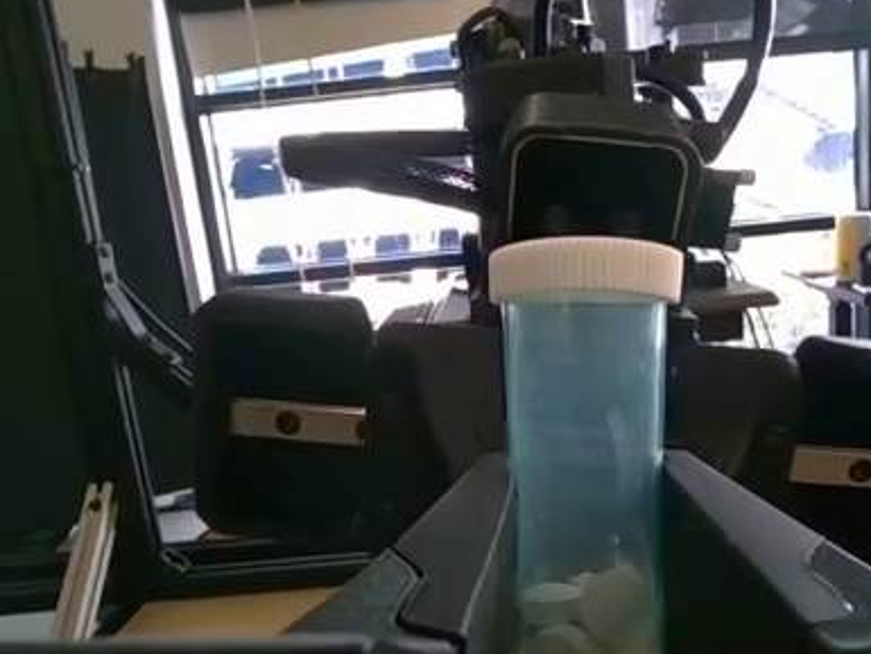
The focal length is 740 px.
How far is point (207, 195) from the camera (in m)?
3.443
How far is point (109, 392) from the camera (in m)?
0.567
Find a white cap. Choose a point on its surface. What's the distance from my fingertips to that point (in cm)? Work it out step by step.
Where the fingertips would meet: pixel (592, 482), depth ≈ 10.9 cm
White cap: pixel (564, 263), depth ≈ 9.6 cm
Ahead = object depth - fingertip depth = 9.6 - 10.9 = -1.3 cm
Right of the fingertips ≈ -0.5 cm
Down from the fingertips ≈ -3.1 cm
Straight-line distance = √(ahead² + right² + down²) = √((-1.3)² + (-0.5)² + (-3.1)²) = 3.4 cm
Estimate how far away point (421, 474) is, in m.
0.167
